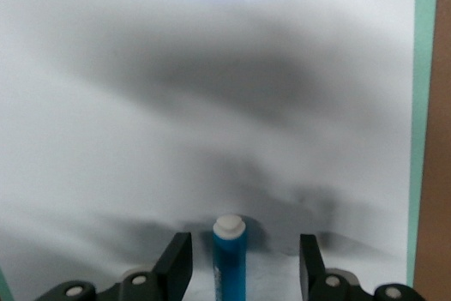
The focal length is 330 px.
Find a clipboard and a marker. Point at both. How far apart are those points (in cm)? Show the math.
Clipboard: at (208, 53), depth ≈ 13.9 cm
Marker: at (229, 276), depth ≈ 16.1 cm
Gap across the image ≈ 10.4 cm
Depth gap = 16.1 - 13.9 = 2.2 cm
Total distance = sqrt(gap across the image^2 + depth gap^2) = sqrt(10.4^2 + 2.2^2) = 10.6 cm
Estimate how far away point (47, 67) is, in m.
0.140
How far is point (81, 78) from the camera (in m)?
0.141
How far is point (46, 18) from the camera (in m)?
0.133
